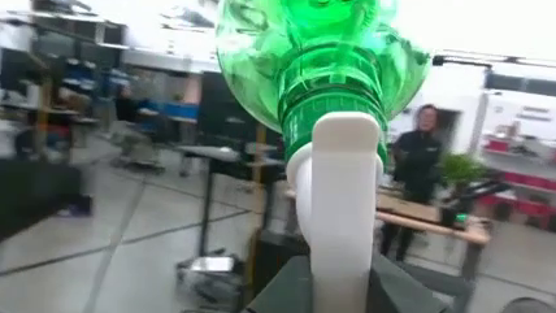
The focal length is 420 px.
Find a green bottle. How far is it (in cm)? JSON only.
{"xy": [325, 44], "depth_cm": 13.4}
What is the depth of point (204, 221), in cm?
326.0
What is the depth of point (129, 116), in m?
5.70
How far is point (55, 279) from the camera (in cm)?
285.5
